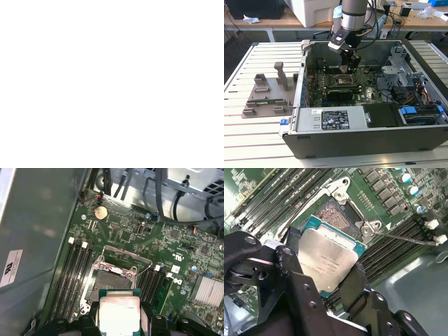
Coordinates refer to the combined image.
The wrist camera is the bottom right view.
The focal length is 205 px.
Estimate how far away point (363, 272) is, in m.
0.146
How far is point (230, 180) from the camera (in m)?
0.197
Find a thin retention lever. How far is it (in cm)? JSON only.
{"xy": [403, 237], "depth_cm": 21.7}
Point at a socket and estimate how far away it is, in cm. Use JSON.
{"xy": [333, 213], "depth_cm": 20.8}
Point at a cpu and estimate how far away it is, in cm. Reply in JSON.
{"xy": [328, 259], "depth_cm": 14.5}
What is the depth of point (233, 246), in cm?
9.5
